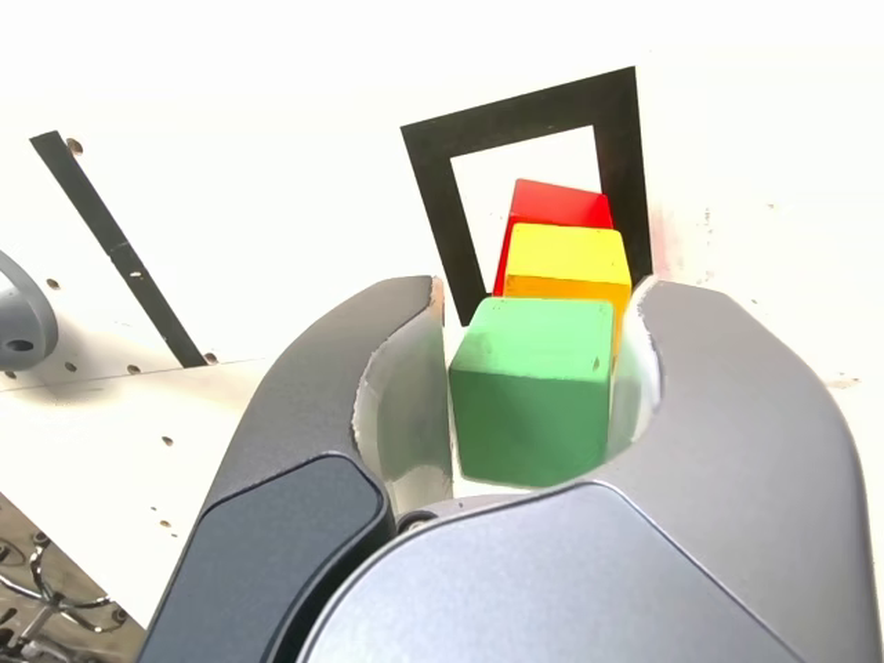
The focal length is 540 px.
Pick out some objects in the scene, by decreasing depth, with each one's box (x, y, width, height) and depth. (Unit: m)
1. red block: [492, 180, 121, 117]; 0.220 m
2. yellow block: [504, 222, 127, 126]; 0.177 m

